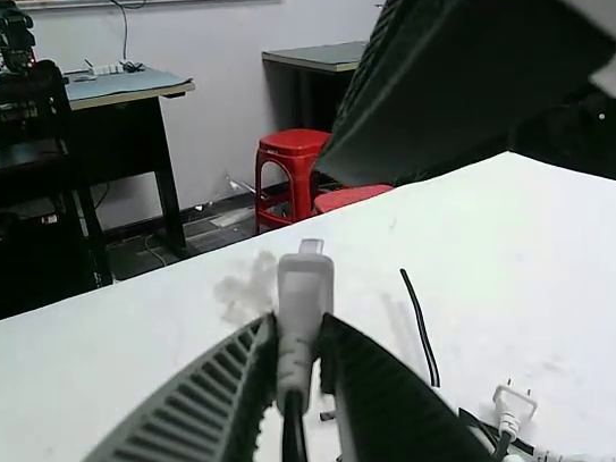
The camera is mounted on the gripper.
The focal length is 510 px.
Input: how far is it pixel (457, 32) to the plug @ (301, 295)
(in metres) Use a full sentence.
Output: From pixel (457, 32) to the plug @ (301, 295) it is 0.074 m.
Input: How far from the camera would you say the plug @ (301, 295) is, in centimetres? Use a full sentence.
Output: From where the picture was taken, the plug @ (301, 295) is about 12.6 cm away.
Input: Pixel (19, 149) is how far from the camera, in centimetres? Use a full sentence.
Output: From the lens, pixel (19, 149) is about 105.2 cm away.
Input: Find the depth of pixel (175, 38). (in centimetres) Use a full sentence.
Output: Pixel (175, 38) sits 169.7 cm from the camera.
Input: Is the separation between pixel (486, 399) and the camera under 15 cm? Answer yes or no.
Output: No
